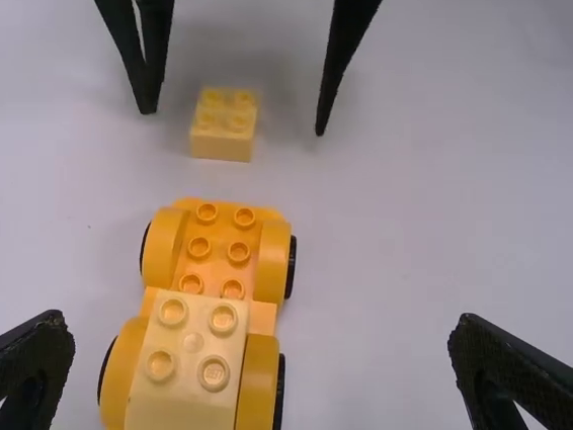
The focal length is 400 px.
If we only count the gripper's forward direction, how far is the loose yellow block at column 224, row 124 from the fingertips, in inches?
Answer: 4.9 in
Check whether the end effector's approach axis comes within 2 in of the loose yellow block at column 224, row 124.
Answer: yep
